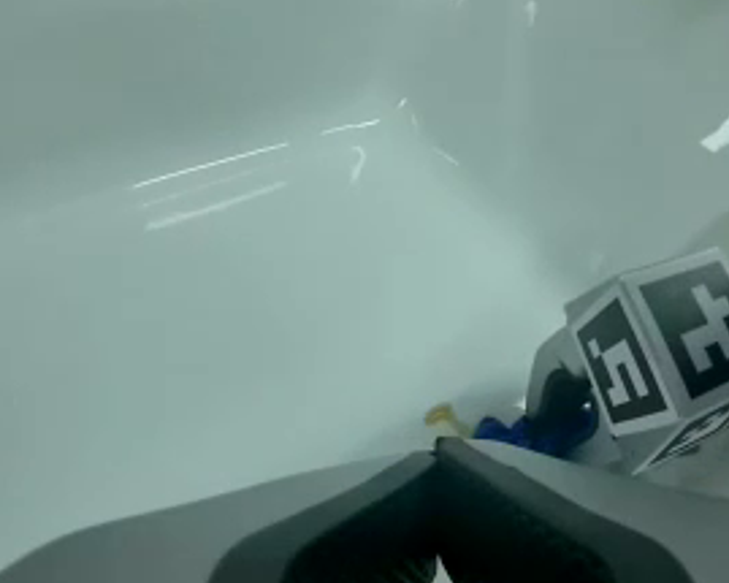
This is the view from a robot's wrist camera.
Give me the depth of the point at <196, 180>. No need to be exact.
roughly 35 cm
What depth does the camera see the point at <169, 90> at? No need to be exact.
roughly 30 cm
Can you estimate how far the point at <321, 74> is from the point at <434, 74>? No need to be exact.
roughly 14 cm
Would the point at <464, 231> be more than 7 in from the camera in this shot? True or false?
true
